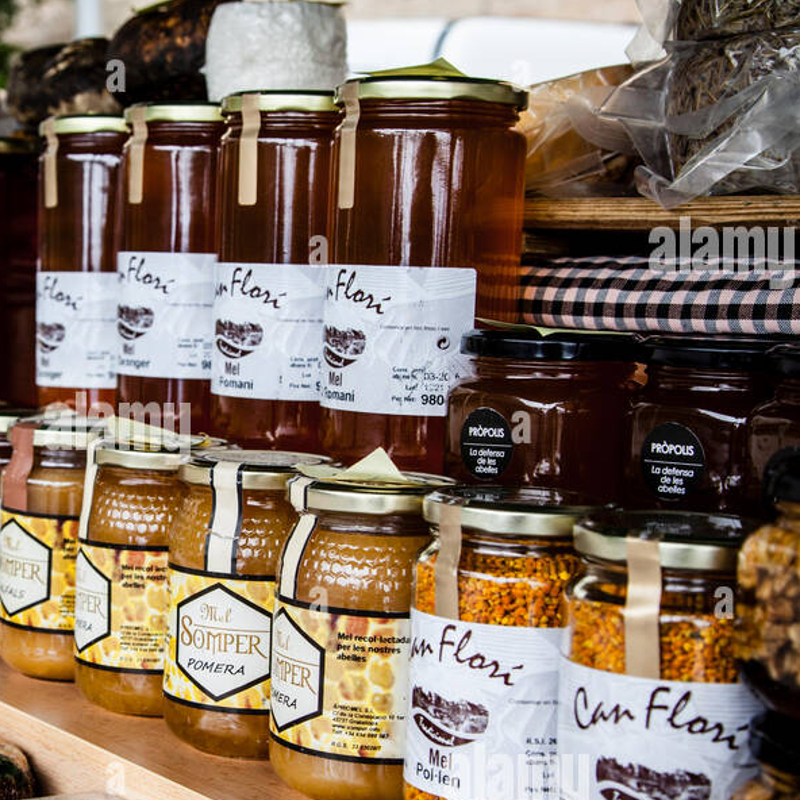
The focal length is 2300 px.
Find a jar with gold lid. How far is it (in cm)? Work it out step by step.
Pixel: (225, 597)
Endpoints: (211, 752), (239, 449)
Apparent size = sqrt((239 - 211)^2 + (752 - 449)^2) = 304 px
Physical size ≈ 11.5 cm
Depth = focal length * physical size / apparent size = 2300 * 11.5 / 304 = 87.0 cm
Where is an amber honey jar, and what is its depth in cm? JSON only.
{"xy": [652, 715], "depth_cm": 70.7}
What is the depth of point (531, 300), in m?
0.941
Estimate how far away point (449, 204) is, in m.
0.873
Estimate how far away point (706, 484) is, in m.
0.805
